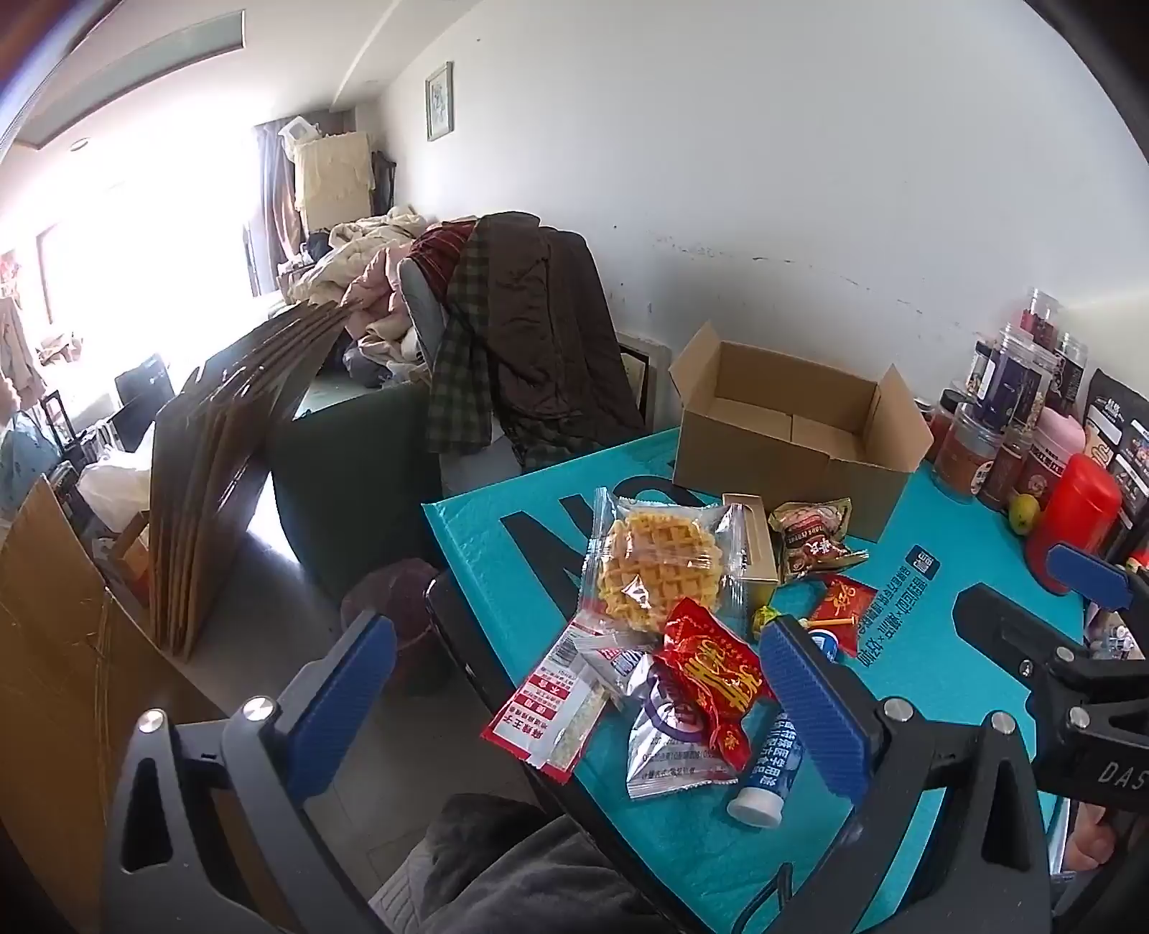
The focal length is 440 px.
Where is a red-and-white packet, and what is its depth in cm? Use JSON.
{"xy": [544, 724], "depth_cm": 23.8}
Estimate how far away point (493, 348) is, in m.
0.803
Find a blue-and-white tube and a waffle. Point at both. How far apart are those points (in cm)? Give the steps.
Blue-and-white tube: pixel (760, 802), depth ≈ 17.6 cm
Waffle: pixel (660, 559), depth ≈ 28.8 cm
Gap in the image plane ≈ 12.8 cm
Depth gap = 28.8 - 17.6 = 11.2 cm
Straight-line distance = √(gap in the image plane² + depth gap²) = √(12.8² + 11.2²) = 17.0 cm
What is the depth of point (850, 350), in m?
0.662
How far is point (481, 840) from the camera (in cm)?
35.6
